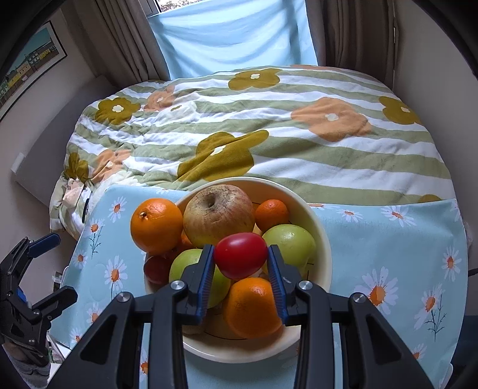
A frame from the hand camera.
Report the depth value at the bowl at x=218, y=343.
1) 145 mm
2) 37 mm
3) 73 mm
1
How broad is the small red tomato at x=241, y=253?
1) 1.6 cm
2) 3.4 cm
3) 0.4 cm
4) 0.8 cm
2
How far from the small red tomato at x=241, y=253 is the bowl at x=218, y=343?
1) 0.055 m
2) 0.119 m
2
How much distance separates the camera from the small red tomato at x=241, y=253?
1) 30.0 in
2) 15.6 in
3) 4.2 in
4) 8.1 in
3
